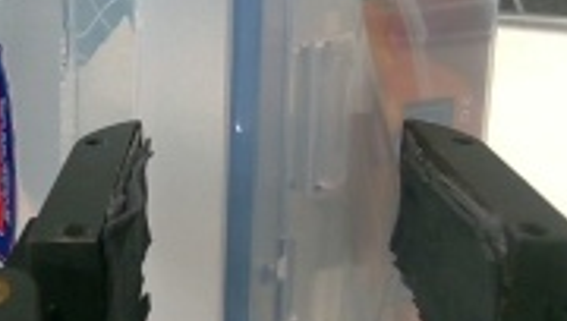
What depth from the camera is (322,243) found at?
9.5cm

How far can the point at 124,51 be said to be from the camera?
121 mm

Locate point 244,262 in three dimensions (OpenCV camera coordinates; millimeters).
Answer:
(-5, 13, 89)

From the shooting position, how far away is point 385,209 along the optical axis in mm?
108

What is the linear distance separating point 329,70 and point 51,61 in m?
0.09

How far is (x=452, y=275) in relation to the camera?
0.09m

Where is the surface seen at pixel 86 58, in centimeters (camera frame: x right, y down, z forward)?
(-4.1, -2.1, 13.9)

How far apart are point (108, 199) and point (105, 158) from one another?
0.01m

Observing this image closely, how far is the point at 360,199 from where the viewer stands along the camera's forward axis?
10.0 centimetres

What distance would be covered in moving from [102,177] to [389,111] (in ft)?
0.15

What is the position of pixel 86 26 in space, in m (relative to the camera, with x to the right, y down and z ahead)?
(-0.040, -0.027, 0.136)

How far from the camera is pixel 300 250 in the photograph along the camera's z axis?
3.63 inches

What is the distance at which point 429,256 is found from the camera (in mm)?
92

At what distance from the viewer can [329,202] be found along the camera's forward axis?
0.310 ft

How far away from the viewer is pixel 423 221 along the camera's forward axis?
93mm

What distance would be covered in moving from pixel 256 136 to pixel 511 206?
0.099 ft
